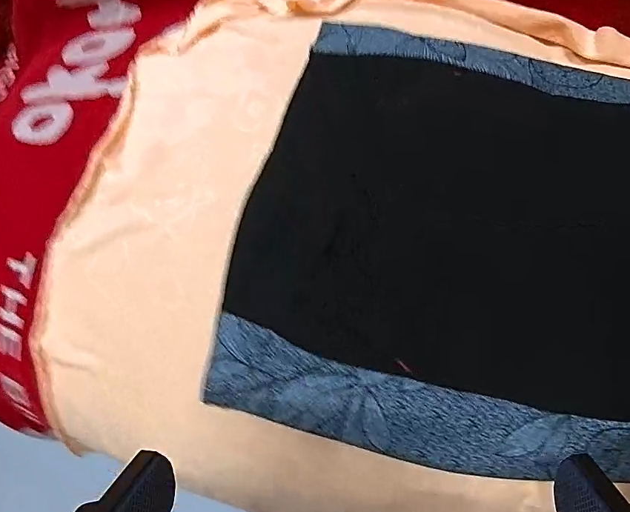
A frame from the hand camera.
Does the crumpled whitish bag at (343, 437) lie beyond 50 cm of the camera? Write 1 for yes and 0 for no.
No crumpled whitish bag in this image

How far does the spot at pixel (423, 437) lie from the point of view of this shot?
26.8 cm

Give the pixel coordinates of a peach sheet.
(150, 233)

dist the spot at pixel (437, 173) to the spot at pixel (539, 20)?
24.4 cm

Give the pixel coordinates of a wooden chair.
No wooden chair in this image

